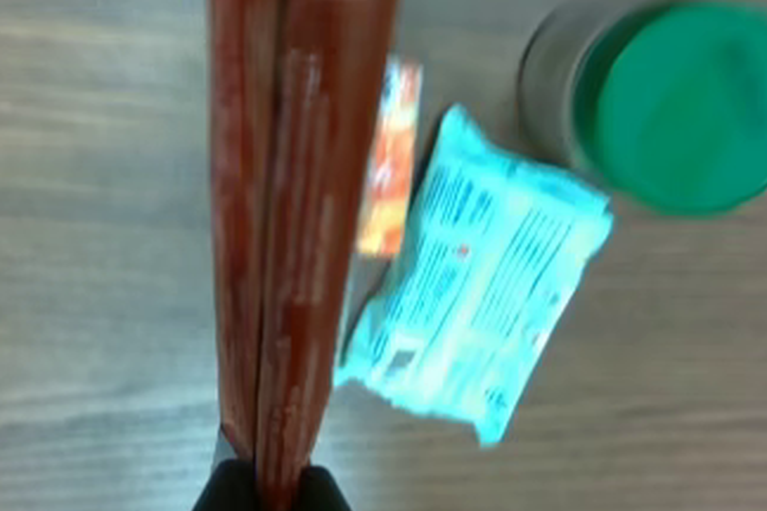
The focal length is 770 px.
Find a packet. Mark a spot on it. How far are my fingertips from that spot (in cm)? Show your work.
Where the fingertips would meet: pixel (282, 503), depth: about 9.5 cm
Packet: pixel (510, 225), depth: about 30.0 cm
Forward = object depth - fingertip depth = 30.0 - 9.5 = 20.5 cm
Right of the fingertips: about 8.8 cm
Down from the fingertips: about -3.3 cm
Straight-line distance = sqrt(forward^2 + right^2 + down^2) = sqrt(20.5^2 + 8.8^2 + (-3.3)^2) = 22.6 cm
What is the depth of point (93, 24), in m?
0.306
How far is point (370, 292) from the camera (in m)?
0.335
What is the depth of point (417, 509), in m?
0.369
